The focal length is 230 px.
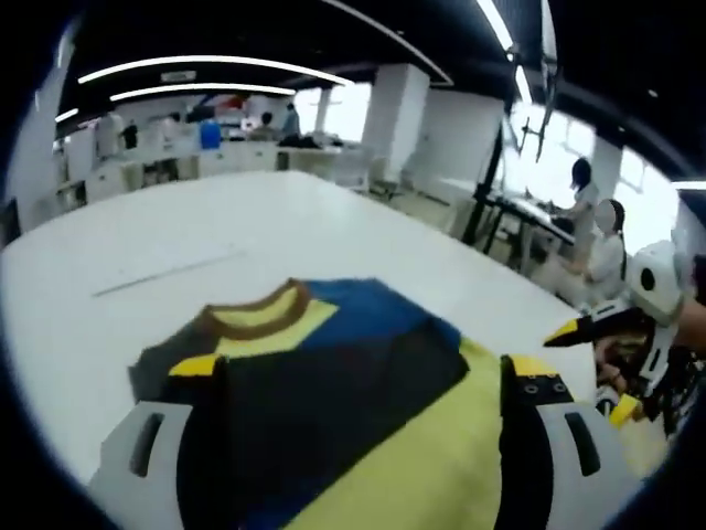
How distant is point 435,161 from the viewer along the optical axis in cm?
405.6

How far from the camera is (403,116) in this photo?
348.1 cm

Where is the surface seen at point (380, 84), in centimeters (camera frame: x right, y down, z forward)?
(33.4, -327.5, 346.1)

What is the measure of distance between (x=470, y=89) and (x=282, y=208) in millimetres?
4592

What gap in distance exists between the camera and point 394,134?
3.595 metres

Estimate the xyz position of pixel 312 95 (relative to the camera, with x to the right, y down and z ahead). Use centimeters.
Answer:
(-126.8, -423.9, 485.0)

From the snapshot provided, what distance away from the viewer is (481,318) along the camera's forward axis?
0.302 meters

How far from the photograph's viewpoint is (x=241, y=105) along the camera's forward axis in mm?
4208

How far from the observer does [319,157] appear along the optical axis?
2397mm

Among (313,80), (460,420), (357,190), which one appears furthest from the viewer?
(313,80)

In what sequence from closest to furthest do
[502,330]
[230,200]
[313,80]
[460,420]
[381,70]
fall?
[460,420] → [502,330] → [230,200] → [381,70] → [313,80]

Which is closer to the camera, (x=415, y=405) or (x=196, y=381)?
(x=196, y=381)

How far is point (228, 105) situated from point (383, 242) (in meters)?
6.067

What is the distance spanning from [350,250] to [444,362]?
25.6 centimetres

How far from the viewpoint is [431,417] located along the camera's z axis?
163 millimetres

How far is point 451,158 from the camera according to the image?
3.822 m

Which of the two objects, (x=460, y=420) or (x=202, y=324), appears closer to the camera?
(x=460, y=420)

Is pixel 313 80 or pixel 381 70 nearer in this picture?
pixel 381 70

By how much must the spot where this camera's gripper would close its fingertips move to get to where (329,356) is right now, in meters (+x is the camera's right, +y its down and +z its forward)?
(-0.028, 0.038, 0.081)

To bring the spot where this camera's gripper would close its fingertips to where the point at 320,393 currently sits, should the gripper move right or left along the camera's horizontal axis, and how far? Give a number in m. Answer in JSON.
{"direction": "left", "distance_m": 0.032}

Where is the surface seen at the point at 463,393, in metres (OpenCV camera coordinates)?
(0.100, 0.130, 0.188)

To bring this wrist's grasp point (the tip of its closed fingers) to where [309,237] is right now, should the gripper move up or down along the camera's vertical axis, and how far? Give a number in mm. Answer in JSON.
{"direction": "up", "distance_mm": 93}

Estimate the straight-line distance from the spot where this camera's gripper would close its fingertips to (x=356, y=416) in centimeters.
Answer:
7.9

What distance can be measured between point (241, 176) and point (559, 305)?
1.089m

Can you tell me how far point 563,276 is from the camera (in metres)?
1.352

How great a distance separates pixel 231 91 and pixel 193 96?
976 millimetres

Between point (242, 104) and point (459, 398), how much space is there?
6.395 m
